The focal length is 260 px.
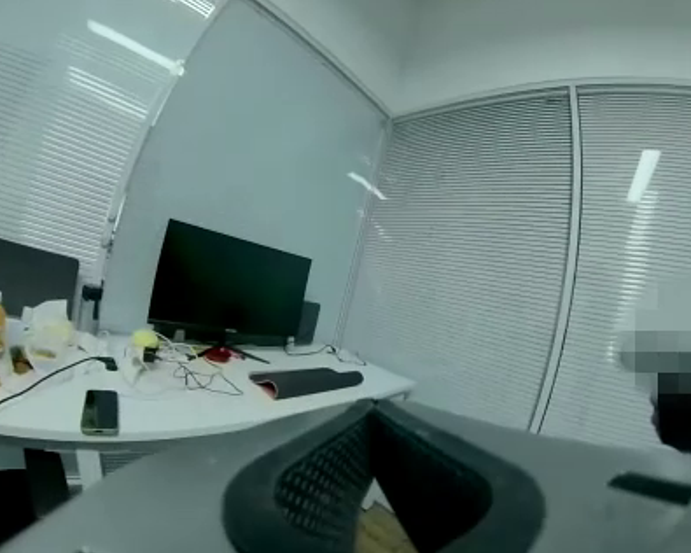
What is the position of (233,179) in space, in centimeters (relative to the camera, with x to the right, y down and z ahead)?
(-52.8, -45.0, 115.4)

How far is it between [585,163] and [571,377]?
3.209 feet

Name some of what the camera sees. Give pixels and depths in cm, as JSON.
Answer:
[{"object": "monitor", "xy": [226, 284], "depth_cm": 101.4}, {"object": "mat", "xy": [308, 380], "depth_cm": 89.1}]

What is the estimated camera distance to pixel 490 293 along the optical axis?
1133 mm

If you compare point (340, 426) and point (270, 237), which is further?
point (270, 237)

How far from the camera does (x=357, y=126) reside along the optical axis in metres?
1.646

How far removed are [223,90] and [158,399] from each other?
4.172 ft

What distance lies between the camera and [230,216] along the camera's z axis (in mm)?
1170

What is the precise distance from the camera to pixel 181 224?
0.885m

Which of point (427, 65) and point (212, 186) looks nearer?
point (212, 186)

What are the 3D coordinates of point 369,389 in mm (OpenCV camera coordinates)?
(94, 460, 1020)

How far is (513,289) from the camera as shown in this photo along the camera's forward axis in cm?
106.3

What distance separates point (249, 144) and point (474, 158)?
1.213 m

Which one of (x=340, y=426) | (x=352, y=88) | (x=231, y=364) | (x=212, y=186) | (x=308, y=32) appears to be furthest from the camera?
(x=352, y=88)

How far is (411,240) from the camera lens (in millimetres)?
1499

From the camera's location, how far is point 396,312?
4.832 ft

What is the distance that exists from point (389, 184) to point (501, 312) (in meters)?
1.103

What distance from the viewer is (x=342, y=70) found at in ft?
4.762
